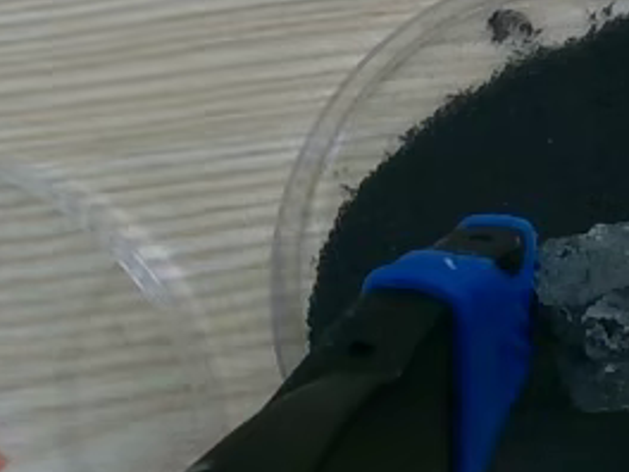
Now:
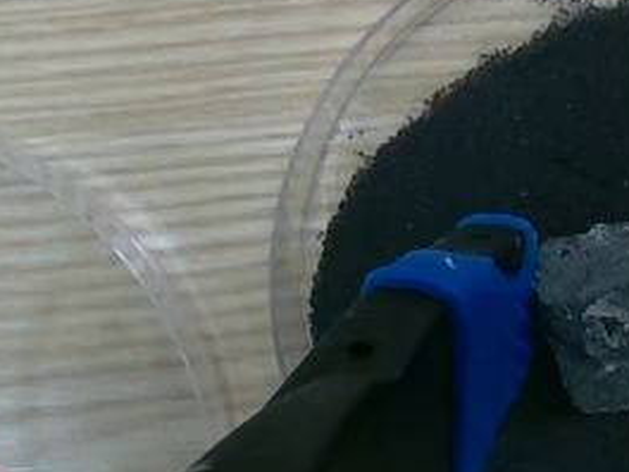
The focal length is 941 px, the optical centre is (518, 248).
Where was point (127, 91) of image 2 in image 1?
[123, 118]
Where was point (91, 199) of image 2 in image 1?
[92, 215]
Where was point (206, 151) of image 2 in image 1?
[195, 168]
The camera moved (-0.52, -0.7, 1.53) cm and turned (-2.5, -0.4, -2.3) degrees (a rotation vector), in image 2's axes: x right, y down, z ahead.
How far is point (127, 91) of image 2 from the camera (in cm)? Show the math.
In image 1: (123, 118)
Lens distortion: small
Corrected for the turn = (123, 118) rotated by (2.5, 0.4, 2.3) degrees = (134, 61)
Parallax in y = 61 - 91 = -30 px
Pixels from centre = 61 - 248 = -187 px
Depth = (focal length × move down - pixels from centre × move ahead) / parallax = (941 × (-0.7) - (-187) × 1.53) / (-30) = (-658.7 - (-286.11)) / (-30) = -372.59 / (-30) = 12.4 cm
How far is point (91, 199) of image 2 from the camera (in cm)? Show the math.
In image 1: (92, 215)
Lens distortion: small
Corrected for the turn = (92, 215) rotated by (2.5, 0.4, 2.3) degrees = (101, 157)
Parallax in y = 157 - 199 = -42 px
Pixels from centre = 157 - 248 = -91 px
Depth = (focal length × move down - pixels from centre × move ahead) / parallax = (941 × (-0.7) - (-91) × 1.53) / (-42) = (-658.7 - (-139.23)) / (-42) = -519.47 / (-42) = 12.4 cm
